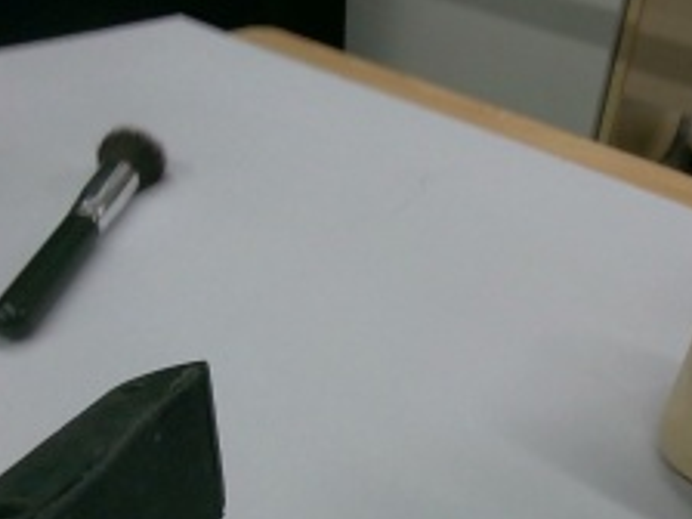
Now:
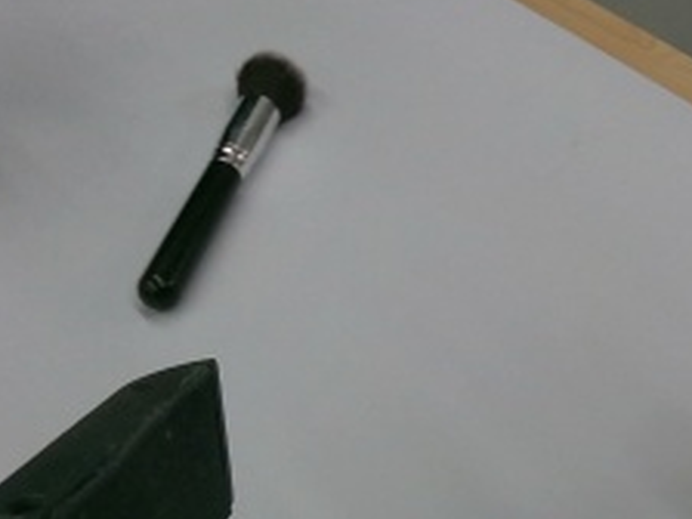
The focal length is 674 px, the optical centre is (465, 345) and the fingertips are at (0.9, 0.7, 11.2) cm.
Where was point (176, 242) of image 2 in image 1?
[30, 281]
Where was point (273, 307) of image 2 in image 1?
[129, 327]
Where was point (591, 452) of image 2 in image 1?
[447, 411]
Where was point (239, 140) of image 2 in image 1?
[98, 196]
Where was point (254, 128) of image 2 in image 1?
[114, 187]
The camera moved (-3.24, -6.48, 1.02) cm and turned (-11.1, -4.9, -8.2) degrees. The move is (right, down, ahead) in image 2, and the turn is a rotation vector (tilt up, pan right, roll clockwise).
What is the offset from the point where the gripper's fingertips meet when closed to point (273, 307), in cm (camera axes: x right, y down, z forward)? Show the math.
Same point in image 1: (129, 327)
Lens distortion: small
Corrected for the turn = (129, 327) rotated by (11.1, 4.9, 8.2) degrees = (204, 154)
Shift in y = 154 - 307 = -153 px
Pixels from centre = 154 - 345 = -191 px
Depth = (focal length * move down - pixels from centre * move ahead) / shift = (674 * (-6.48) - (-191) * 1.02) / (-153) = (-4367.52 - (-194.82)) / (-153) = -4172.7 / (-153) = 27.3 cm
Right of the camera = (x - centre x) * depth / focal length = (273 - 465) * 27.3 / 674 = -7.8 cm
Down from the camera = (y - centre y) * depth / focal length = (307 - 345) * 27.3 / 674 = -1.5 cm
Offset = (right, down, depth) - fingertips = (-7.8, -1.5, 27.3) - (0.9, 0.7, 11.2) = (-8.7, -2.2, 16.1) cm
If I closed now, would that point be between the fingertips? no
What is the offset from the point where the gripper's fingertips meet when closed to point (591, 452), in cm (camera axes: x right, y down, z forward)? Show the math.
Same point in image 1: (447, 411)
Lens distortion: small
Corrected for the turn = (447, 411) rotated by (11.1, 4.9, 8.2) degrees = (505, 281)
Shift in y = 281 - 452 = -171 px
Pixels from centre = 281 - 345 = -64 px
Depth = (focal length * move down - pixels from centre * move ahead) / shift = (674 * (-6.48) - (-64) * 1.02) / (-171) = (-4367.52 - (-65.28)) / (-171) = -4302.24 / (-171) = 25.2 cm
Right of the camera = (x - centre x) * depth / focal length = (591 - 465) * 25.2 / 674 = 4.7 cm
Down from the camera = (y - centre y) * depth / focal length = (452 - 345) * 25.2 / 674 = 4.0 cm
Offset = (right, down, depth) - fingertips = (4.7, 4.0, 25.2) - (0.9, 0.7, 11.2) = (3.8, 3.3, 14.0) cm
If I closed now, would that point be between the fingertips? no
